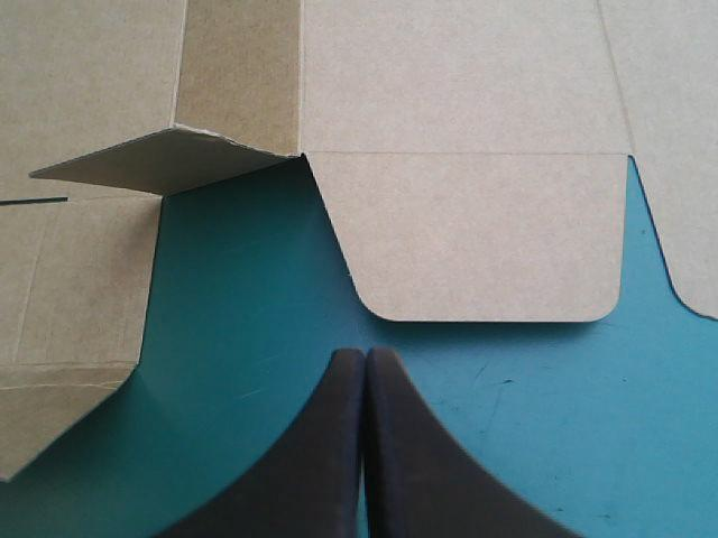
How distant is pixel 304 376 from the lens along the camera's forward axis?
0.907 feet

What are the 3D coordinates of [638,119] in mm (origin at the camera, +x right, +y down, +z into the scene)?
(161, -71, 320)

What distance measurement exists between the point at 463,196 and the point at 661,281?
0.109 metres

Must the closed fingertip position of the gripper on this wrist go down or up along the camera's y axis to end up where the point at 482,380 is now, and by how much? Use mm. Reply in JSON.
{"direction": "down", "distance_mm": 36}

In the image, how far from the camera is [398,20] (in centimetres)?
36.7

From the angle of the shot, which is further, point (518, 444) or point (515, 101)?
point (515, 101)

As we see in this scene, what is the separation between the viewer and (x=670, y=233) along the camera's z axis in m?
0.292

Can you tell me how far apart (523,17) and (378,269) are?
194 mm

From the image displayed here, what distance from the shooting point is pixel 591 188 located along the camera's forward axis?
1.009ft

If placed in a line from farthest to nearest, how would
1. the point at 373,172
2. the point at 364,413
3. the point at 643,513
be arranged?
the point at 373,172 > the point at 643,513 > the point at 364,413

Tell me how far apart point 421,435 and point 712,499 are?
0.230 meters

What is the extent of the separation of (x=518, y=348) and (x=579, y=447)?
5.1cm

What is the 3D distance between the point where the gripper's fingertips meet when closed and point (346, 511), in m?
0.058

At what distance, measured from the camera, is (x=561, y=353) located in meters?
0.275

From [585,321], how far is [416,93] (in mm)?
167

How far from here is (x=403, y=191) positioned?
32.0cm

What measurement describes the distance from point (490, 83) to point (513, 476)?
223 mm

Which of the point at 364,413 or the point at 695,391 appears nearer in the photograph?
the point at 364,413

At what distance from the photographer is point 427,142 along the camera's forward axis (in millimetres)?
331

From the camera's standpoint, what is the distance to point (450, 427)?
0.871ft

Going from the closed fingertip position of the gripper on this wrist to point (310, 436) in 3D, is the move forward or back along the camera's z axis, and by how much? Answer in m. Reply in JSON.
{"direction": "back", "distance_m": 0.039}

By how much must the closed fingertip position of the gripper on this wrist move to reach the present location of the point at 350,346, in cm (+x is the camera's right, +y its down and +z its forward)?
(-0.5, 2.1, 15.9)

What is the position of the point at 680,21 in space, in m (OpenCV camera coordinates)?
(0.197, -0.135, 0.342)

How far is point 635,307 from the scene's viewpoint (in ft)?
0.918

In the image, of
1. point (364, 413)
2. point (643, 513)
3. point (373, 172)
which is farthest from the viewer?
point (373, 172)

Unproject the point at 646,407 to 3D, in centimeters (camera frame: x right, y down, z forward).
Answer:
(13.5, 7.7, 26.1)
